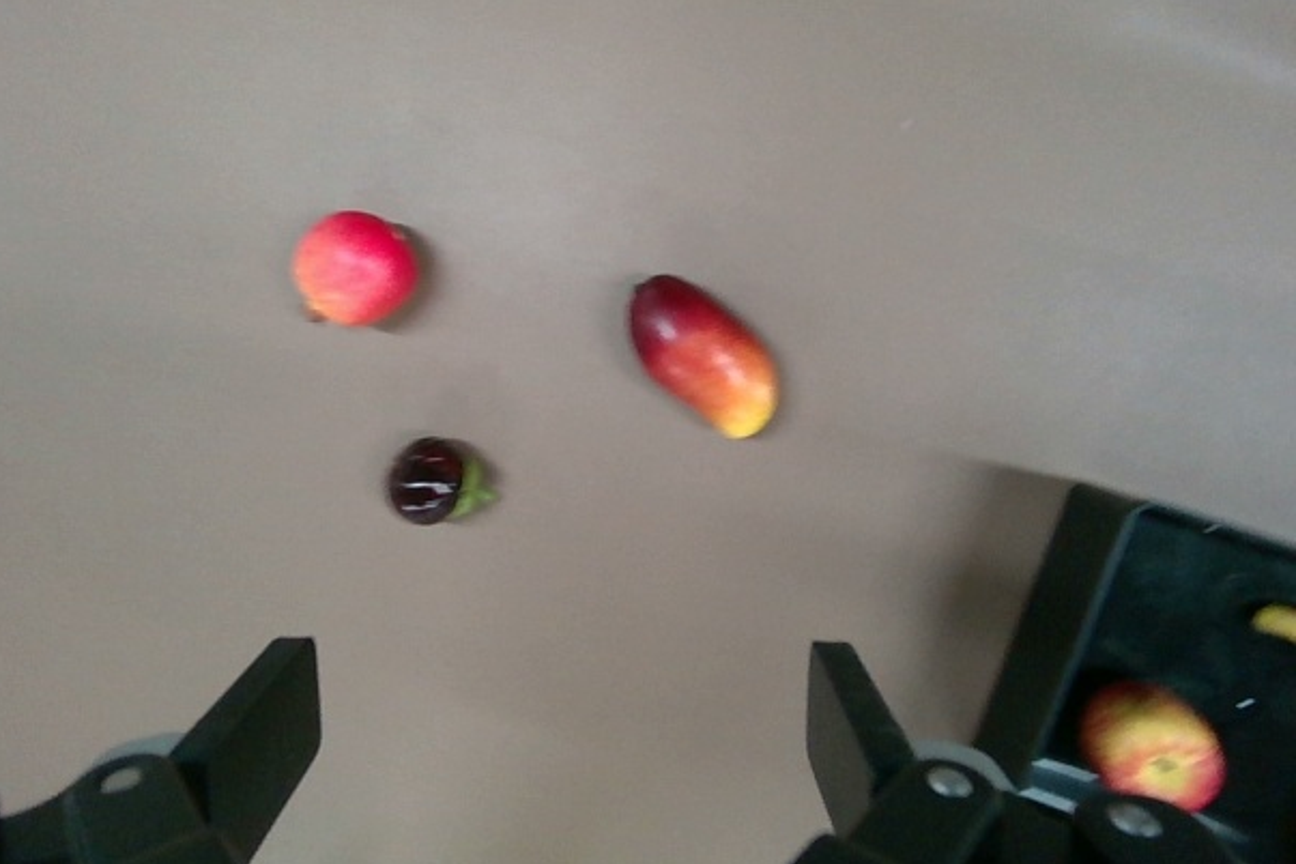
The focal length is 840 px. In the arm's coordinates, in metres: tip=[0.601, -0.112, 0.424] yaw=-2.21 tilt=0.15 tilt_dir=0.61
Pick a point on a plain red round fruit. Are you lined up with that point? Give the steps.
Plain red round fruit: pixel (353, 263)
Spot straight below the gripper: (688, 432)
Offset right in the image ≈ -0.217 m
Offset up in the image ≈ 0.121 m
Image right, in the arm's axes = (cos(yaw), sin(yaw)) = (cos(-2.21), sin(-2.21)) = (-0.597, -0.803)
Image up, in the arm's axes = (-sin(yaw), cos(yaw)) = (0.803, -0.597)
Move = offset right × image right + offset up × image up = -0.217 × (-0.597, -0.803) + 0.121 × (0.803, -0.597) = (0.227, 0.102) m
New position = tip + move = (0.601, -0.112) + (0.227, 0.102) = (0.828, -0.010) m
Distance to move = √(0.227² + 0.102²) = 0.249 m
Lined up (within 0.02 m)? 0.249 ≥ 0.02, so no
